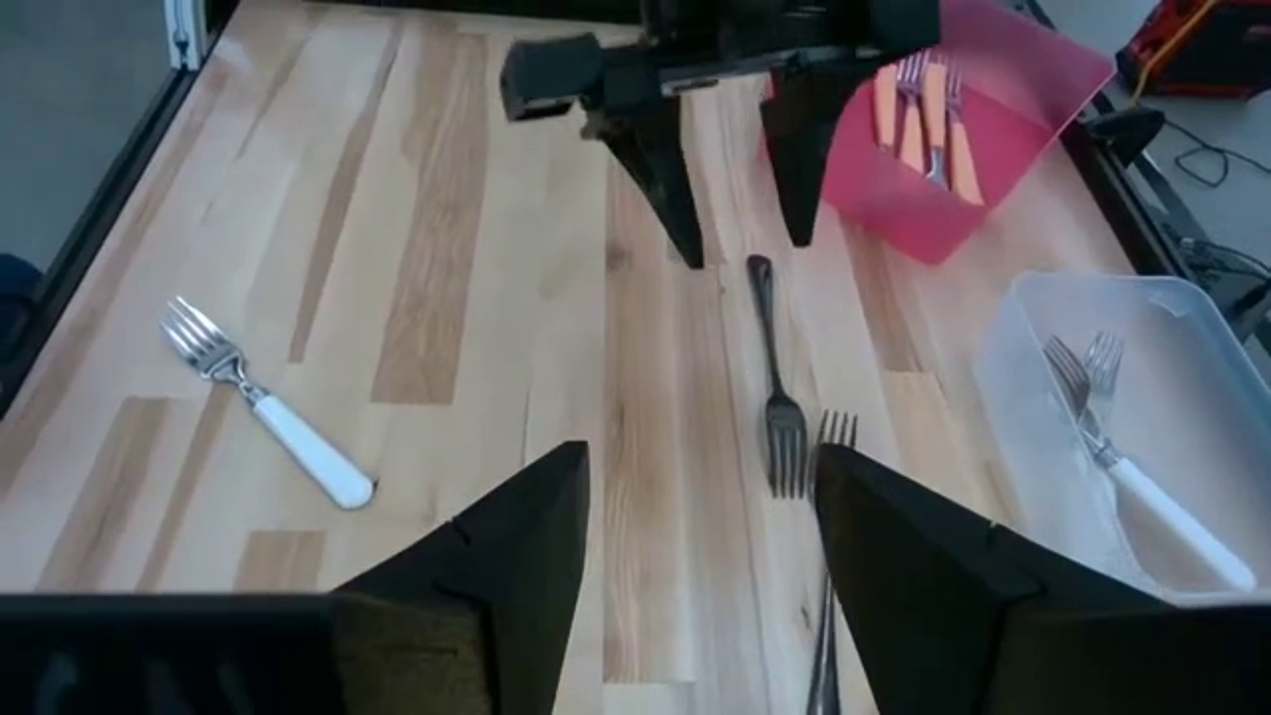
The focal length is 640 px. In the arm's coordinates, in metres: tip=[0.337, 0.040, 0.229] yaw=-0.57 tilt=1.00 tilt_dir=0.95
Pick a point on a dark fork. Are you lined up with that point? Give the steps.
Dark fork: at (783, 416)
Going straight down, the gripper lands at: (631, 697)
Offset right in the image: about 0.087 m
Offset up in the image: about 0.146 m
Image right, in the arm's axes = (cos(yaw), sin(yaw)) = (cos(-0.57), sin(-0.57)) = (0.842, -0.540)
Image up, in the arm's axes = (-sin(yaw), cos(yaw)) = (0.540, 0.842)
Move = offset right * image right + offset up * image up = 0.087 * (0.842, -0.540) + 0.146 * (0.540, 0.842) = (0.152, 0.076) m
Target = tip + move = (0.337, 0.040) + (0.152, 0.076) = (0.489, 0.116) m
Length of the move = sqrt(0.152^2 + 0.076^2) = 0.170 m
Lined up (within 0.02 m)? 0.170 >= 0.02, so no
